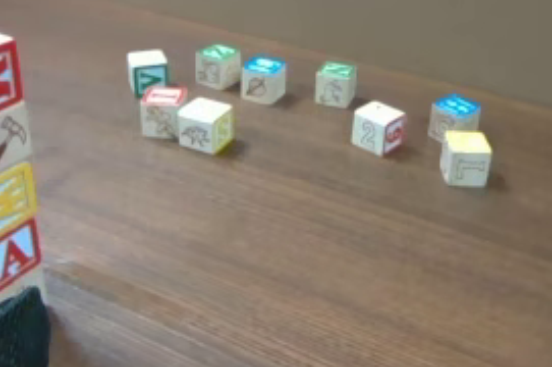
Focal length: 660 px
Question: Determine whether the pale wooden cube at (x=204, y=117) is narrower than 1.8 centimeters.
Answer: Nope.

